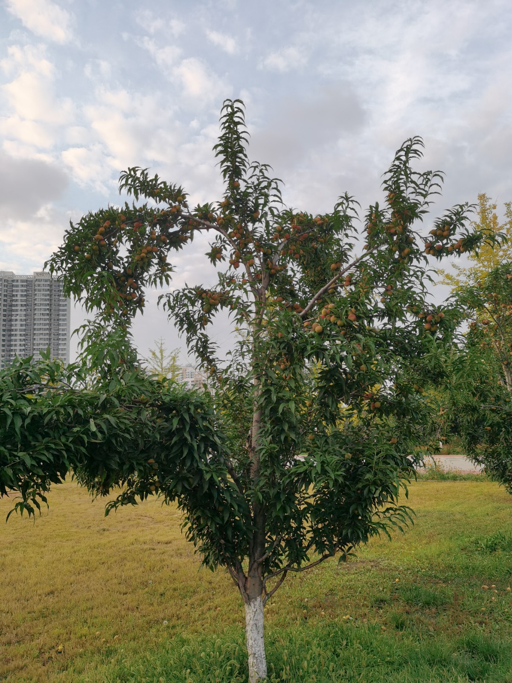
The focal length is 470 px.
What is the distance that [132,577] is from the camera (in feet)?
21.8

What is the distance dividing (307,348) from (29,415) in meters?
1.58

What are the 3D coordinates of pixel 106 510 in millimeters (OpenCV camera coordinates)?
(-981, 1110, 3061)

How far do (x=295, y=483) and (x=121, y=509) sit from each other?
9918mm

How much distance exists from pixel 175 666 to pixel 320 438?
7.84ft

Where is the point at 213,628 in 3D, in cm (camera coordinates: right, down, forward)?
(-43, 295, 480)

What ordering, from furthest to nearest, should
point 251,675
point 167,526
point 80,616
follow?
point 167,526 > point 80,616 > point 251,675

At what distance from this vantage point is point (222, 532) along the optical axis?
3.43 meters

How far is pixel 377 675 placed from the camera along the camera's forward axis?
11.6 ft

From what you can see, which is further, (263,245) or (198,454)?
(263,245)

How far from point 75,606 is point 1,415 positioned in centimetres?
452

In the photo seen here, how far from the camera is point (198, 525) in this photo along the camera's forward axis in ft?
11.2

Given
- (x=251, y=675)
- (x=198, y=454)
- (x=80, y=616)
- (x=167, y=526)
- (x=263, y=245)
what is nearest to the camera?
(x=198, y=454)

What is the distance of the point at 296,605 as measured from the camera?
5.38 metres

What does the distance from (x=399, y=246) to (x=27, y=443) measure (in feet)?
9.90

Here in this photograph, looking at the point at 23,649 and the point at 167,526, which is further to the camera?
the point at 167,526

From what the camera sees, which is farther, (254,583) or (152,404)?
(254,583)

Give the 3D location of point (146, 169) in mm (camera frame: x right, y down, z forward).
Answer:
(-1026, -1611, 4363)

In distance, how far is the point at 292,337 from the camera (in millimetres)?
3076

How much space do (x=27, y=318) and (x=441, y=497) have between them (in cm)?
1255

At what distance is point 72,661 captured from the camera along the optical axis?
432 centimetres

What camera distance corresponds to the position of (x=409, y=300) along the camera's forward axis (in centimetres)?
344

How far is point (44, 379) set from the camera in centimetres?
259
